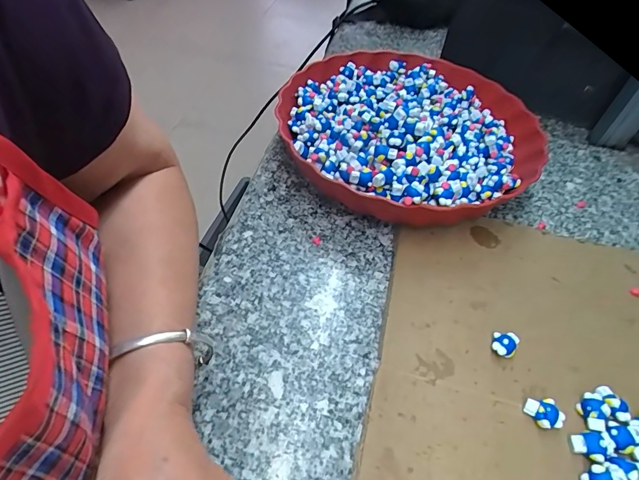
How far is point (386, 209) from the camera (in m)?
0.359
